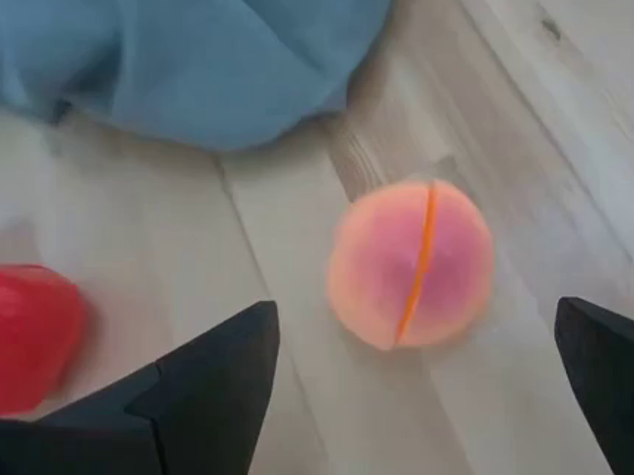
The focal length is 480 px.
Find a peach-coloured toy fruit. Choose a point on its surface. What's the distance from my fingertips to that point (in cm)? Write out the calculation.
Where the fingertips would meet: at (419, 316), depth ≈ 10.9 cm
Peach-coloured toy fruit: at (409, 285), depth ≈ 13.2 cm
Forward = object depth - fingertip depth = 13.2 - 10.9 = 2.3 cm
Right of the fingertips ≈ -0.1 cm
Down from the fingertips ≈ -0.4 cm
Distance = √(forward² + right² + down²) = √(2.3² + (-0.1)² + (-0.4)²) = 2.3 cm
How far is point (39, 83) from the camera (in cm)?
17.1
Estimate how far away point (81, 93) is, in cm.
18.7
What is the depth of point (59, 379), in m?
0.20
